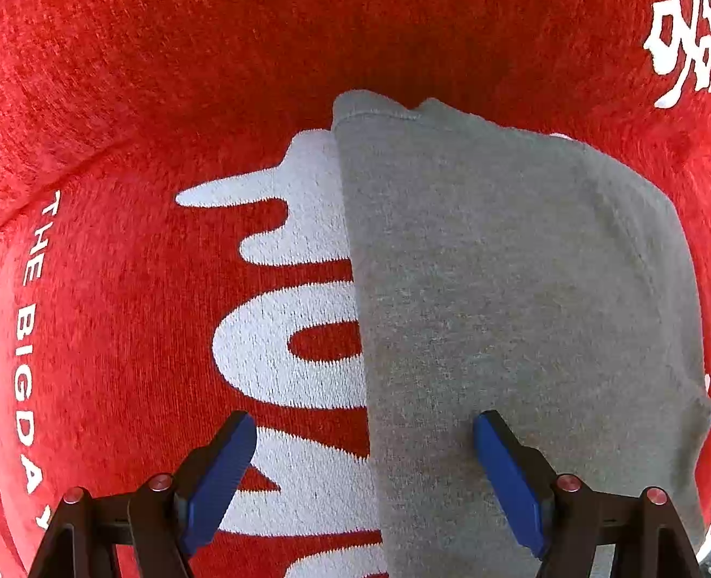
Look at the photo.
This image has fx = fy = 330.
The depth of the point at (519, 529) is 5.8 centimeters.
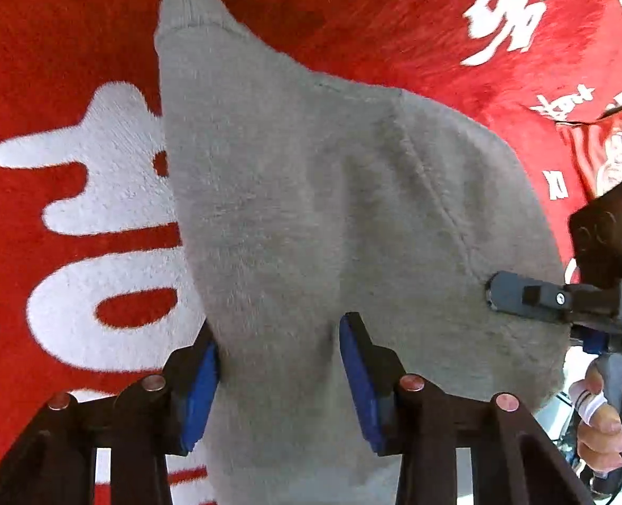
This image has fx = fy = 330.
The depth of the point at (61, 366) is 13.9 centimeters.
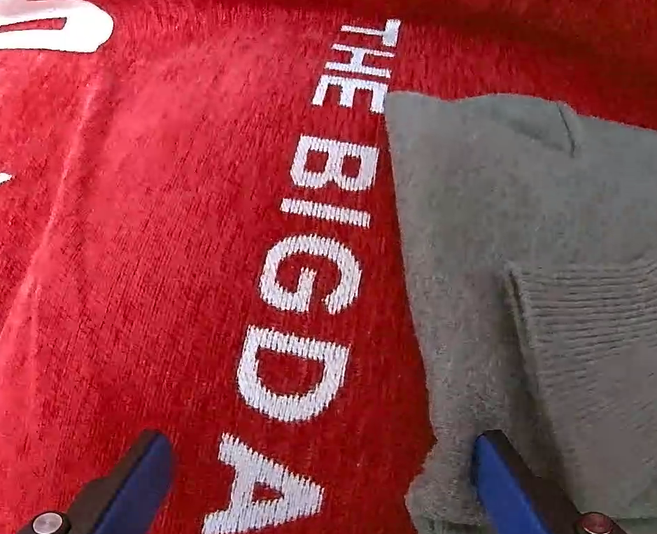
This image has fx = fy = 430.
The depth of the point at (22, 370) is 14.4 centimeters.
